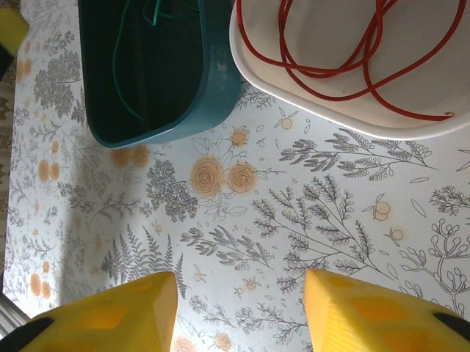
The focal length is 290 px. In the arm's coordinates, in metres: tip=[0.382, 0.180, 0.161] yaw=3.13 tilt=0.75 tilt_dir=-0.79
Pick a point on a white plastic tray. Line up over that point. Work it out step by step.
White plastic tray: at (436, 88)
Where the gripper would land: (346, 232)
Gap right in the picture ≈ 0.061 m
Gap up in the picture ≈ 0.096 m
Picture right, in the arm's axes = (cos(yaw), sin(yaw)) = (cos(3.13), sin(3.13)) = (-1.000, 0.012)
Picture up, in the arm's axes = (-sin(yaw), cos(yaw)) = (-0.012, -1.000)
Move = gap right * picture right + gap up * picture up = 0.061 * (-1.000, 0.012) + 0.096 * (-0.012, -1.000) = (-0.062, -0.095) m
Target = tip + move = (0.382, 0.180) + (-0.062, -0.095) = (0.320, 0.085) m
Distance to move = sqrt((-0.062)^2 + (-0.095)^2) = 0.113 m
Lined up before the move (within 0.02 m)? 0.113 >= 0.02, so no
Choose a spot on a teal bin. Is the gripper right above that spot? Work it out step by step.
Teal bin: at (178, 76)
Where the gripper would land: (346, 232)
Gap right in the picture ≈ -0.164 m
Gap up in the picture ≈ 0.157 m
Picture right, in the arm's axes = (cos(yaw), sin(yaw)) = (cos(3.13), sin(3.13)) = (-1.000, 0.012)
Picture up, in the arm's axes = (-sin(yaw), cos(yaw)) = (-0.012, -1.000)
Move = gap right * picture right + gap up * picture up = -0.164 * (-1.000, 0.012) + 0.157 * (-0.012, -1.000) = (0.162, -0.159) m
Target = tip + move = (0.382, 0.180) + (0.162, -0.159) = (0.544, 0.021) m
Distance to move = sqrt(0.162^2 + (-0.159)^2) = 0.227 m
Lined up (within 0.02 m)? 0.227 >= 0.02, so no
